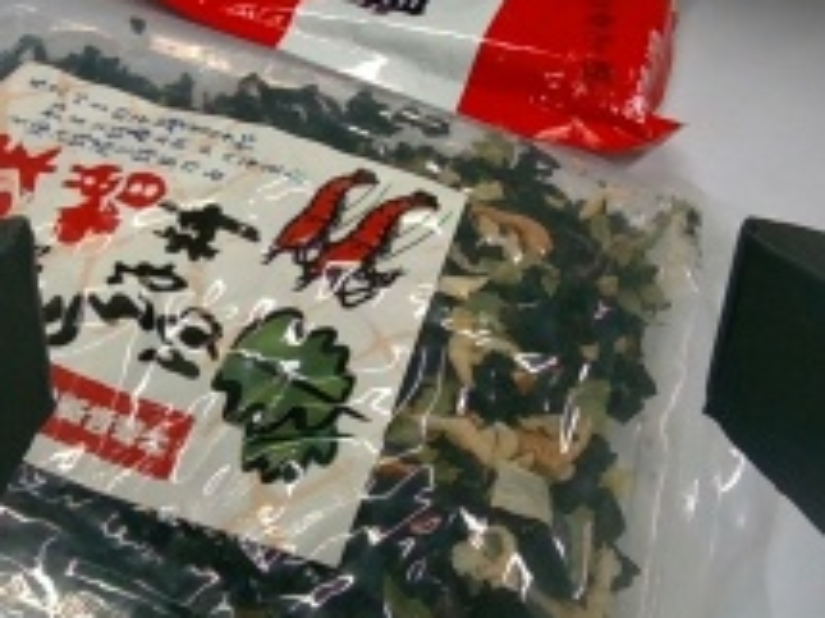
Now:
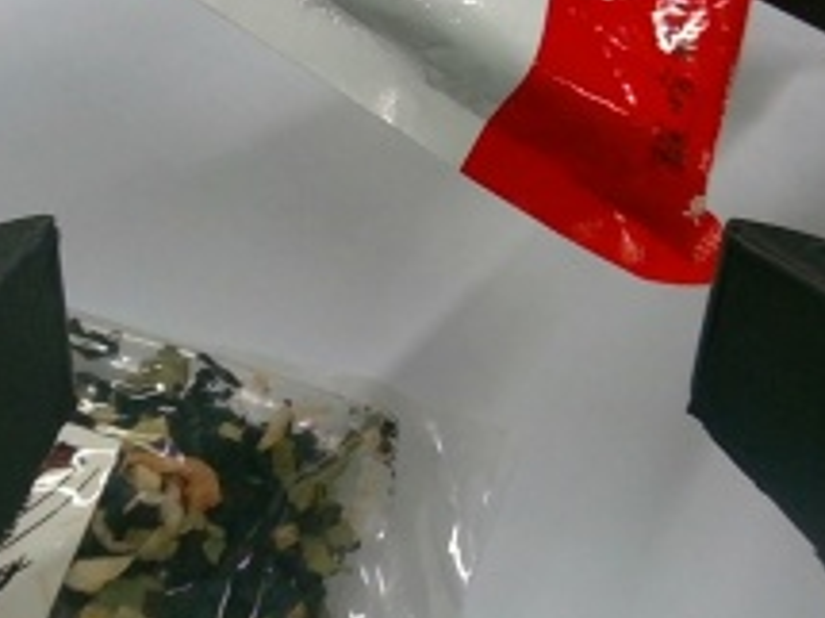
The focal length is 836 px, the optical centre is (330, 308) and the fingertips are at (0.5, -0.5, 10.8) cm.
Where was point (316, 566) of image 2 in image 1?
[634, 310]
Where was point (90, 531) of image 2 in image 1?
[449, 258]
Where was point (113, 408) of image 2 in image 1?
[454, 173]
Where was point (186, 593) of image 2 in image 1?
[532, 309]
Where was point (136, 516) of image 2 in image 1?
[484, 251]
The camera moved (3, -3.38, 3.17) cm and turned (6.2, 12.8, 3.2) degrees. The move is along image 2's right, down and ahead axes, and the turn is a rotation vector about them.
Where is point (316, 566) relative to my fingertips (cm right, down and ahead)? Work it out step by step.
Match in image 1: (634, 310)
Lens distortion: small
Corrected for the turn = (634, 310) rotated by (-6.2, -12.8, -3.2) degrees = (438, 388)
Parallax in y = 388 − 566 = -178 px
Pixels from centre = 388 − 308 = 80 px
Depth = (focal length × move down − pixels from centre × move ahead) / parallax = (836 × (-3.38) − 80 × 3.17) / (-178) = (-2825.68 − 253.6) / (-178) = -3079.28 / (-178) = 17.3 cm
Right of the camera = (x − centre x) × depth / focal length = (316 − 330) × 17.3 / 836 = -0.3 cm
Down from the camera = (y − centre y) × depth / focal length = (566 − 308) × 17.3 / 836 = 5.3 cm
From the fingertips = (right, down, depth) − fingertips = (-0.3, 5.3, 17.3) − (0.5, -0.5, 10.8) = (-0.8, 5.8, 6.5) cm
Between the fingers? no
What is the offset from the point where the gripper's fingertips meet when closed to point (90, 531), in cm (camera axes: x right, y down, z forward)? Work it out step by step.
Match in image 1: (449, 258)
Lens distortion: small
Corrected for the turn = (449, 258) rotated by (-6.2, -12.8, -3.2) degrees = (261, 348)
Parallax in y = 348 − 531 = -183 px
Pixels from centre = 348 − 308 = 40 px
Depth = (focal length × move down − pixels from centre × move ahead) / parallax = (836 × (-3.38) − 40 × 3.17) / (-183) = (-2825.68 − 126.8) / (-183) = -2952.48 / (-183) = 16.1 cm
Right of the camera = (x − centre x) × depth / focal length = (90 − 330) × 16.1 / 836 = -4.6 cm
Down from the camera = (y − centre y) × depth / focal length = (531 − 308) × 16.1 / 836 = 4.3 cm
From the fingertips = (right, down, depth) − fingertips = (-4.6, 4.3, 16.1) − (0.5, -0.5, 10.8) = (-5.1, 4.8, 5.3) cm
Between the fingers? no
